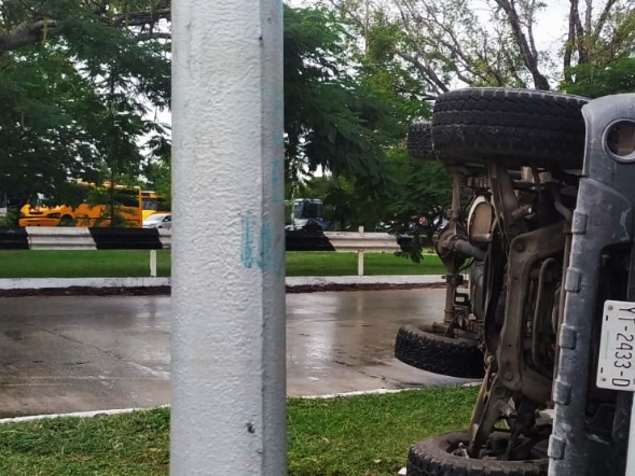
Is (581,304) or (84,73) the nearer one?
(581,304)

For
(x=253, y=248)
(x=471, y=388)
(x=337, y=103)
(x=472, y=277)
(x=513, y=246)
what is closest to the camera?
(x=253, y=248)

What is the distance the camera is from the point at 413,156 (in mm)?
6521

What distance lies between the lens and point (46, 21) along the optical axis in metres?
15.1

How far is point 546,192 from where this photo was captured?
13.6 feet

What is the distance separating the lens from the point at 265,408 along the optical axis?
1.83 metres

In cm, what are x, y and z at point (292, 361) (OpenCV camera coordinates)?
(-21, 104, 865)

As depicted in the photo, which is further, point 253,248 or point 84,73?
point 84,73

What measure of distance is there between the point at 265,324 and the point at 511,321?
2321 millimetres

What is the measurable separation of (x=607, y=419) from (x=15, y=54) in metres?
17.0

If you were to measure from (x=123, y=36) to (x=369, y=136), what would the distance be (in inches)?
183

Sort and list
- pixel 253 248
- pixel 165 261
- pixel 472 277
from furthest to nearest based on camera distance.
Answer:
pixel 165 261 > pixel 472 277 > pixel 253 248

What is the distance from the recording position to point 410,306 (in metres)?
14.1

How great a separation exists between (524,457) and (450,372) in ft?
5.85

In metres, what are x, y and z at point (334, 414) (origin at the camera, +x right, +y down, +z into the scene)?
(0.10, 1.05, 6.04)

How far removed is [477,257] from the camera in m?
4.74

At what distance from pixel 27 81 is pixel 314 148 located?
5153 mm

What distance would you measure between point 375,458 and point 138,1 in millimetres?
12074

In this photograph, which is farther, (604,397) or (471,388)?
(471,388)

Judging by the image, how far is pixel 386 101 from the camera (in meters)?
19.8

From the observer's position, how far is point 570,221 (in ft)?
12.5

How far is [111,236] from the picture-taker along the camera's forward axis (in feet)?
56.9

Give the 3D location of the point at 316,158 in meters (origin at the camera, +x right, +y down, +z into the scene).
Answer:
(0.00, -1.33, 17.36)
